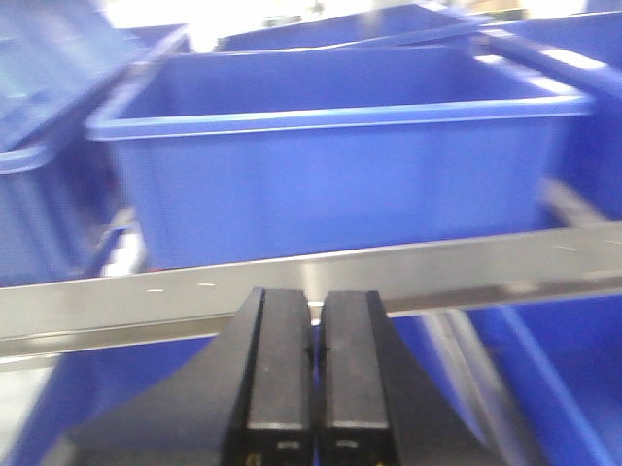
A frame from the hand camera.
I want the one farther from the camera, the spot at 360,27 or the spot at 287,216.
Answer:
the spot at 360,27
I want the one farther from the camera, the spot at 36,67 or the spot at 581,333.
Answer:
the spot at 581,333
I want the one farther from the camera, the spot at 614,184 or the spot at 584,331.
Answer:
the spot at 584,331
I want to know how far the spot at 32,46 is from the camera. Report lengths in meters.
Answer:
about 0.567 m
